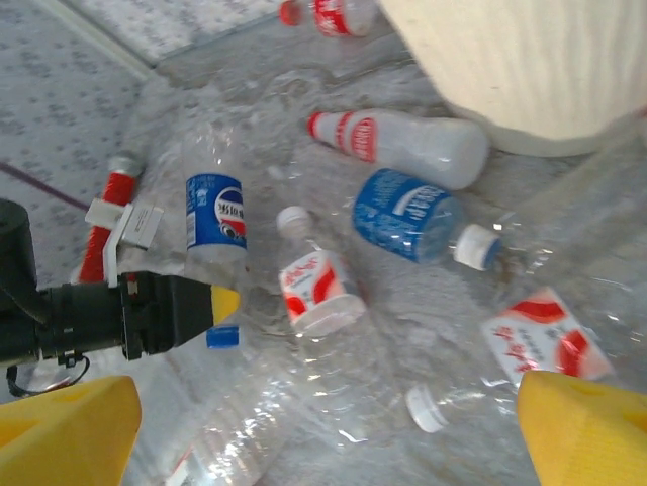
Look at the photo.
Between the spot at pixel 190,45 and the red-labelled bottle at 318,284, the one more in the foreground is the red-labelled bottle at 318,284.
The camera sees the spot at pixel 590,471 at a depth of 7 centimeters.
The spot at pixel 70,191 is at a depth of 74 centimeters.
